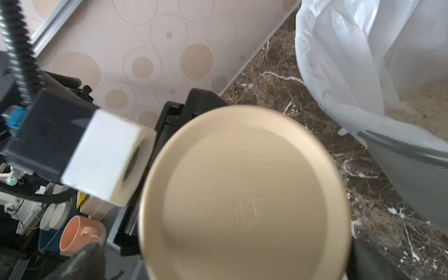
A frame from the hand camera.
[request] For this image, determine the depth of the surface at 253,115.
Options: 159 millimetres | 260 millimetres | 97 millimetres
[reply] 97 millimetres
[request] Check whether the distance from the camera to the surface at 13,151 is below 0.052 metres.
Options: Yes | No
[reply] No
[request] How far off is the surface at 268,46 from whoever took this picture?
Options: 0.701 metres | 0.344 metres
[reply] 0.701 metres
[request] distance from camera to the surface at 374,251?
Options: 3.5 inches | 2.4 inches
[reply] 3.5 inches
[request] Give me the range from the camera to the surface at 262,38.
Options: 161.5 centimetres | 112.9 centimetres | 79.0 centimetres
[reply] 79.0 centimetres
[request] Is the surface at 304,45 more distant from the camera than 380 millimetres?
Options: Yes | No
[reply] No
